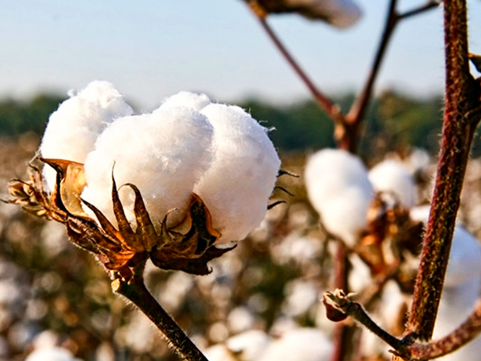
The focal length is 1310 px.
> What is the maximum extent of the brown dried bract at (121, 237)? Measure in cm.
6.9 cm.
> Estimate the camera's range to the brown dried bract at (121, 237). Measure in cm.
40.7 cm.
